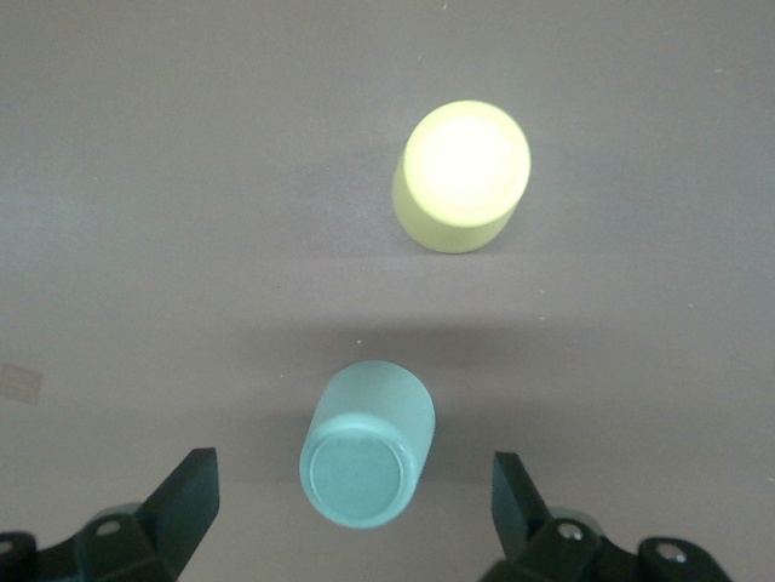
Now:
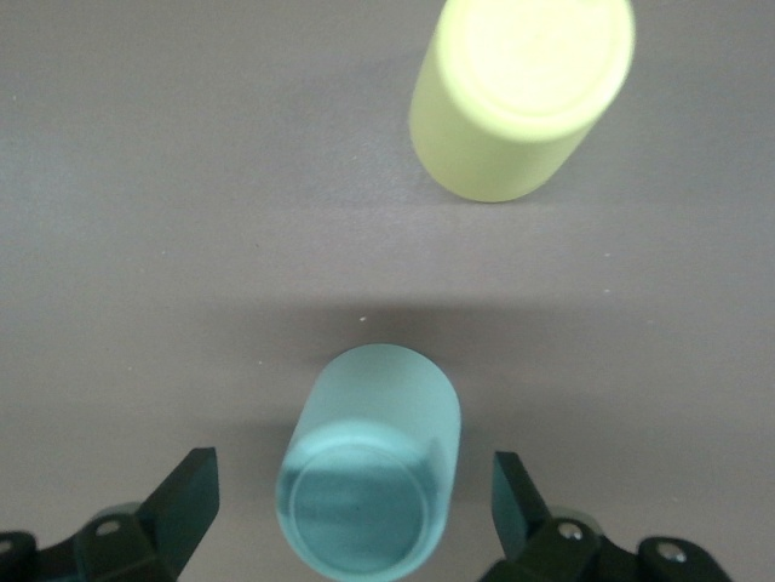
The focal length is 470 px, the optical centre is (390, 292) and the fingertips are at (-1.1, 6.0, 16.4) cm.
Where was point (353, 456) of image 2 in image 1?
[354, 438]
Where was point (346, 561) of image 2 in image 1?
[350, 511]
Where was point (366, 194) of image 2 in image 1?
[360, 248]
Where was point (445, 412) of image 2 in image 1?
[420, 410]
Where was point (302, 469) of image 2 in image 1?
[317, 448]
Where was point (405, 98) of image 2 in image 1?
[388, 178]
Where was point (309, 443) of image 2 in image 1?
[322, 430]
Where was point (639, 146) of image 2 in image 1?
[562, 211]
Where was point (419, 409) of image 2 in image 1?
[400, 407]
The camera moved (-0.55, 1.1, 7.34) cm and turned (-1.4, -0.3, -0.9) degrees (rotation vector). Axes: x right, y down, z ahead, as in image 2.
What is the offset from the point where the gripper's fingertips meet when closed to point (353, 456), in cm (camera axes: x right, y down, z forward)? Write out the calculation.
Match in image 1: (354, 438)
Lens distortion: small
Corrected for the turn = (354, 438) rotated by (1.4, 0.3, 0.9) degrees = (355, 425)
Disparity in y = 425 - 456 = -31 px
Pixels from centre = 425 - 292 = 133 px
Depth = (focal length * move down - pixels from centre * move ahead) / disparity = (470 * 1.1 - 133 * 7.34) / (-31) = (517 - 976.22) / (-31) = -459.22 / (-31) = 14.8 cm
Right of the camera = (x - centre x) * depth / focal length = (353 - 390) * 14.8 / 470 = -1.2 cm
Down from the camera = (y - centre y) * depth / focal length = (456 - 292) * 14.8 / 470 = 5.2 cm
From the fingertips = (right, down, depth) - fingertips = (-1.2, 5.2, 14.8) - (-1.1, 6.0, 16.4) = (-0.1, -0.8, -1.6) cm
Would the fingertips close on that exact spot? yes
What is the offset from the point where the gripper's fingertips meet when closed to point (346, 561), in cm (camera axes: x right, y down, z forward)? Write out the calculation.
Match in image 1: (350, 511)
Lens distortion: small
Corrected for the turn = (350, 511) rotated by (1.4, 0.3, 0.9) degrees = (350, 496)
Disparity in y = 496 - 561 = -65 px
Pixels from centre = 496 - 292 = 204 px
Depth = (focal length * move down - pixels from centre * move ahead) / disparity = (470 * 1.1 - 204 * 7.34) / (-65) = (517 - 1497.36) / (-65) = -980.36 / (-65) = 15.1 cm
Right of the camera = (x - centre x) * depth / focal length = (346 - 390) * 15.1 / 470 = -1.4 cm
Down from the camera = (y - centre y) * depth / focal length = (561 - 292) * 15.1 / 470 = 8.6 cm
From the fingertips = (right, down, depth) - fingertips = (-1.4, 8.6, 15.1) - (-1.1, 6.0, 16.4) = (-0.3, 2.6, -1.3) cm
Would the fingertips close on that exact spot? no
